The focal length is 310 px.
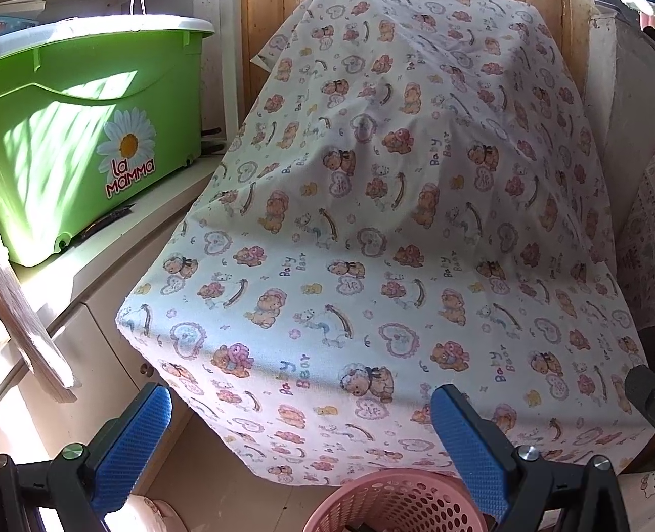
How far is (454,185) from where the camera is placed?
1.034 ft

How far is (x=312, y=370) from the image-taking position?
20.8cm

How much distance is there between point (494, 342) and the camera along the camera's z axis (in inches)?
9.30

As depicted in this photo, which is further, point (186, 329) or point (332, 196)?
point (332, 196)

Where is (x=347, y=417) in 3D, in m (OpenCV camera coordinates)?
(0.017, 0.115, 0.216)

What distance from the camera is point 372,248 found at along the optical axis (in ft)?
1.111

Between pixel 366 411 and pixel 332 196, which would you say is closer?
pixel 366 411

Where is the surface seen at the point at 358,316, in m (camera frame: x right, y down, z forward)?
(0.026, 0.042, 0.257)

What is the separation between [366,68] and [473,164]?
193 mm

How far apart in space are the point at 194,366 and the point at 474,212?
0.324 meters

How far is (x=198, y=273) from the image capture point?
0.949 feet

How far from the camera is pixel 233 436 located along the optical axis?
32.2 centimetres

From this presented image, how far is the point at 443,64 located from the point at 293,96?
0.213m

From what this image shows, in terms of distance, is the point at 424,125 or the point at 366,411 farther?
the point at 424,125

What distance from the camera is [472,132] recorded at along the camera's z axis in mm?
294

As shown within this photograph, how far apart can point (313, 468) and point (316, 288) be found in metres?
0.276

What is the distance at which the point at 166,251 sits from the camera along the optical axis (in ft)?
0.986

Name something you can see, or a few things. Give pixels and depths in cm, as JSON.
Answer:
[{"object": "green bucket", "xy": [68, 156], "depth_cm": 24.7}, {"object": "pink perforated basket", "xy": [447, 502], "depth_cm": 30.9}, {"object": "bear-print cloth", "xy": [382, 241], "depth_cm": 33.7}]
